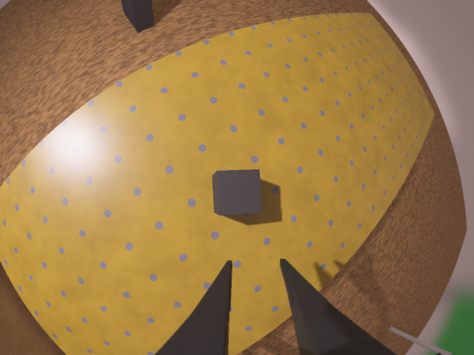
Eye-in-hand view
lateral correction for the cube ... left
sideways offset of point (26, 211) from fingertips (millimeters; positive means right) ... -382
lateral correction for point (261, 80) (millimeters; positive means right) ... 32
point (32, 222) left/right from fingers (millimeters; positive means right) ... -366
